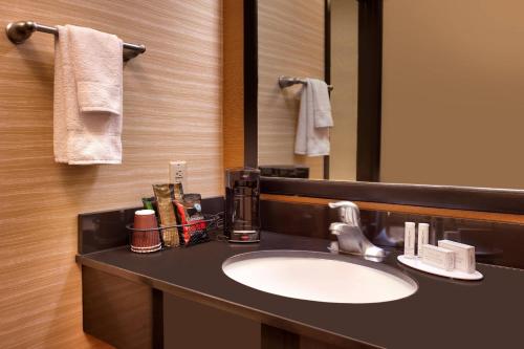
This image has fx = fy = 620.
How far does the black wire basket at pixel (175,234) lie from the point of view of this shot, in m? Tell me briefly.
The depth is 1.72m.
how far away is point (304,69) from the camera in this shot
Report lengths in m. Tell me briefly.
It's 1.89m away.
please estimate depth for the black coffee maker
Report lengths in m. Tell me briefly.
It's about 1.81m away.
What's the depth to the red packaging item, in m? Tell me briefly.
Looks like 1.74m.
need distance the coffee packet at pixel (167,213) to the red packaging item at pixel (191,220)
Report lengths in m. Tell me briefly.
It's about 0.07m.
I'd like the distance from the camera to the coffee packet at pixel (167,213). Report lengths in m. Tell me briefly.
The depth is 1.72m.
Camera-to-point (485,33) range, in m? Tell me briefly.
Looks like 1.56m.
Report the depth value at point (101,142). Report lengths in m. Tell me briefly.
Maybe 1.57m.
